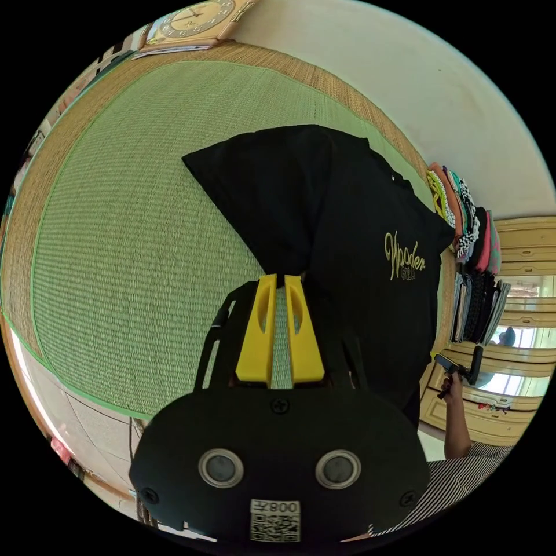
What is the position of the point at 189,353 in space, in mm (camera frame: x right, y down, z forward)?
(-100, 76, 152)

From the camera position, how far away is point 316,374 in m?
0.062

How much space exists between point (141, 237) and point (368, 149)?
452 mm

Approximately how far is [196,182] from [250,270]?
127mm

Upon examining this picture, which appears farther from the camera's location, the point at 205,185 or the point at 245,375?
the point at 205,185

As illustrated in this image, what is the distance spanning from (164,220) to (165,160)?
86mm

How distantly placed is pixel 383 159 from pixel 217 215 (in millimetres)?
418

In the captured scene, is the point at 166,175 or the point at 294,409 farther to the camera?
the point at 166,175

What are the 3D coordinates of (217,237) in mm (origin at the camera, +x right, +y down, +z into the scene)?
(-71, -51, 170)

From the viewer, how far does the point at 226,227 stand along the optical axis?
0.173m

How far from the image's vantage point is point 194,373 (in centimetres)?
15.1

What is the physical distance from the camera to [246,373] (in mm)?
62

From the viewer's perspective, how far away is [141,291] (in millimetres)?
137

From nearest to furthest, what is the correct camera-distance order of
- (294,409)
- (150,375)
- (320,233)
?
1. (294,409)
2. (150,375)
3. (320,233)

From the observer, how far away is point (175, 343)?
0.148 meters

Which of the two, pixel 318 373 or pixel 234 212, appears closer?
pixel 318 373

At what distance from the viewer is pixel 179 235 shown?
154 mm

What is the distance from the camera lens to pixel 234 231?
0.177m

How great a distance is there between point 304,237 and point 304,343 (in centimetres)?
16.2

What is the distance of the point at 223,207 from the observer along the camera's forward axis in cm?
16.7

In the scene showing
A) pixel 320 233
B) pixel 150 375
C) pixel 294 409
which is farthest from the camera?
pixel 320 233

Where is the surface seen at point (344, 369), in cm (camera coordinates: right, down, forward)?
(2.8, 3.8, 6.3)

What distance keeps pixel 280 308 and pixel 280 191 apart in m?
0.145
